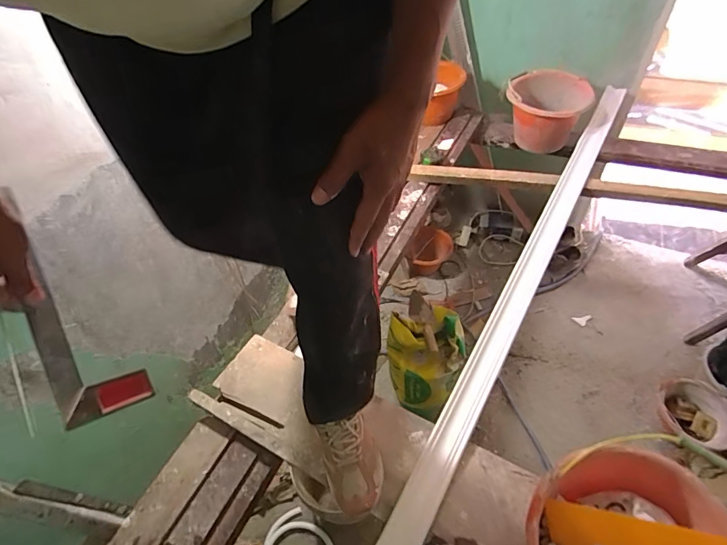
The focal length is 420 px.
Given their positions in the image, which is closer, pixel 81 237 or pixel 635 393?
pixel 81 237

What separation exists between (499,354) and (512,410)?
0.864 meters

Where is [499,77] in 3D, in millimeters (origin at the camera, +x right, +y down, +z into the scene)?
(553, -791, 1724)

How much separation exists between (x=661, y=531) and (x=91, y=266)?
3.922ft

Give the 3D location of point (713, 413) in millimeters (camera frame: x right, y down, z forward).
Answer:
(1249, 503, 1471)

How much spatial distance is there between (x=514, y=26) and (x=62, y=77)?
149.1 cm

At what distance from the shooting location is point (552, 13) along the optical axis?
61.14 inches

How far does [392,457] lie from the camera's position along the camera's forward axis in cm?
84.4

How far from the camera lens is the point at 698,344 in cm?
174.2

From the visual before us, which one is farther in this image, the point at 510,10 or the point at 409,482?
the point at 510,10

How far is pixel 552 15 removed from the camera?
5.093 ft

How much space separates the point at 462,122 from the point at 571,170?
1.635 feet

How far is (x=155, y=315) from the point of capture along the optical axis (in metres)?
1.247

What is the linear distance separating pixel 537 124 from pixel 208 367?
1435 mm

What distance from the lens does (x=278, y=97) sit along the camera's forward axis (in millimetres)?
424

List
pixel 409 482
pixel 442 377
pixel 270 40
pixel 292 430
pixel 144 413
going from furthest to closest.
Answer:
pixel 442 377 > pixel 144 413 > pixel 292 430 > pixel 409 482 > pixel 270 40

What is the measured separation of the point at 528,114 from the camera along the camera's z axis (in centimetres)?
146.5

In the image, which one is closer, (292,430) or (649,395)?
(292,430)

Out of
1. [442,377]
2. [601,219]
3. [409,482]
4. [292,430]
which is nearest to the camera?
[409,482]

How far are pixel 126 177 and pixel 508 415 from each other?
152.3cm

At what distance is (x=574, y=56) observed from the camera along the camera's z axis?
5.139 feet

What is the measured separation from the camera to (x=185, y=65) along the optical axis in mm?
435

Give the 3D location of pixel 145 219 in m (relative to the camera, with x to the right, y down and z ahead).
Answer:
(-0.574, -0.139, 1.132)
